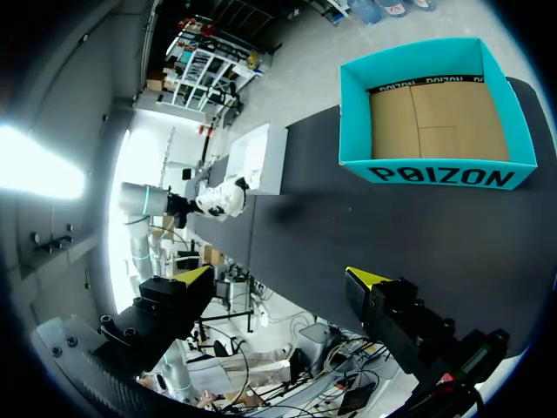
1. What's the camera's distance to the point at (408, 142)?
about 35.3 cm
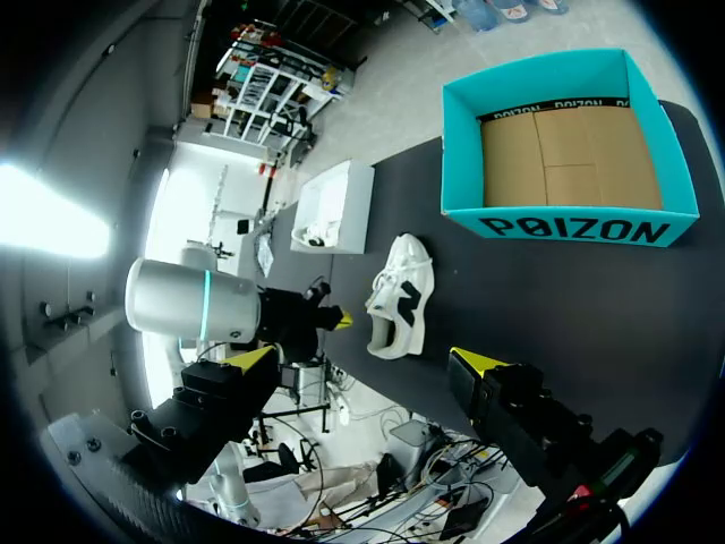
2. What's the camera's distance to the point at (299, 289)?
about 110.1 cm
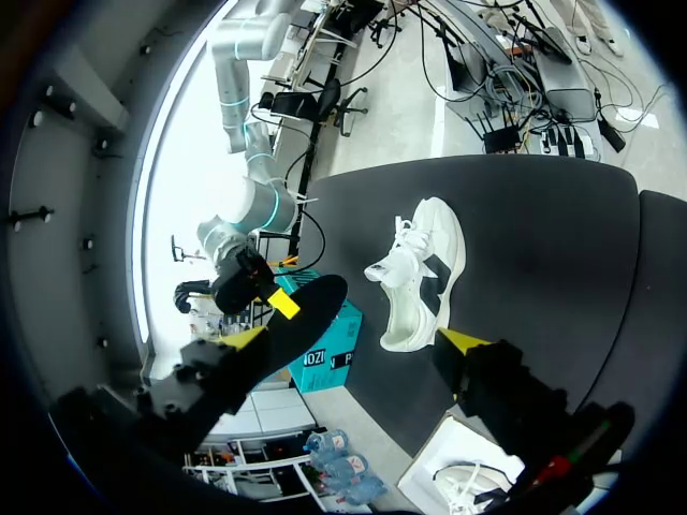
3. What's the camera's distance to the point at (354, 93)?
about 212.8 cm
